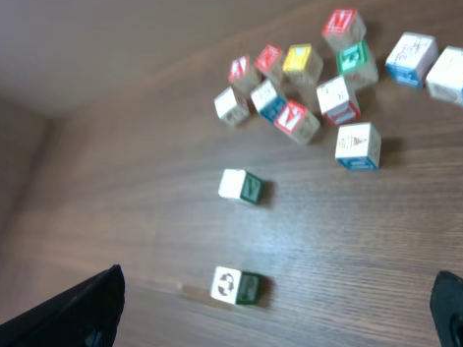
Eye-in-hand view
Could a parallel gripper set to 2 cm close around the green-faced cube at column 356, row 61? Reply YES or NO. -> NO
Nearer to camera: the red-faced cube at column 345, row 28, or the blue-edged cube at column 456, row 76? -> The blue-edged cube is the nearer one.
